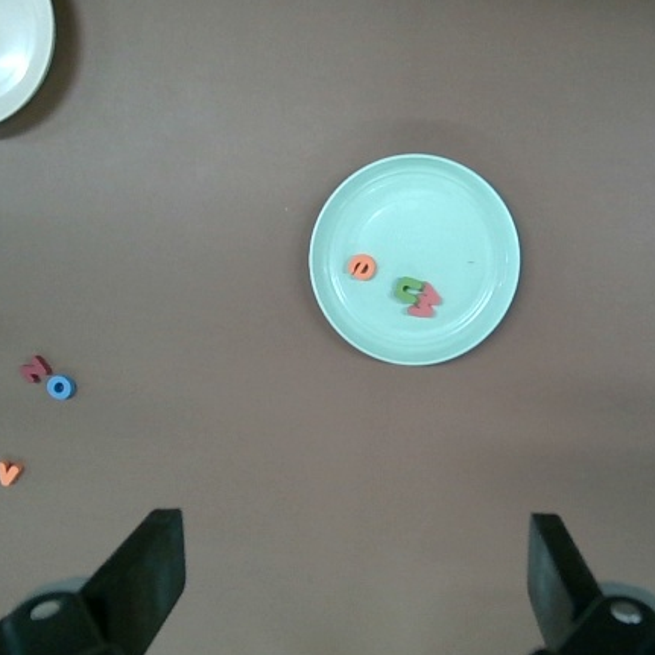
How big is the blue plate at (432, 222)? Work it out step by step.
Real size: about 19.8 cm
Edges: (309, 259), (518, 259)
Size in the image = 518 - 309 = 209 px
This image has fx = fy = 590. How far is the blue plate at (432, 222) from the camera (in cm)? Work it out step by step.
Depth = focal length * real size / size in the image = 590 * 19.8 / 209 = 55.9 cm
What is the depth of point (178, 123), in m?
0.57
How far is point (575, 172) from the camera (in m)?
0.56
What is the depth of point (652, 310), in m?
0.58
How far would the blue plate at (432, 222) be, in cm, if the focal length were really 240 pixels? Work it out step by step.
Depth = focal length * real size / size in the image = 240 * 19.8 / 209 = 22.7 cm
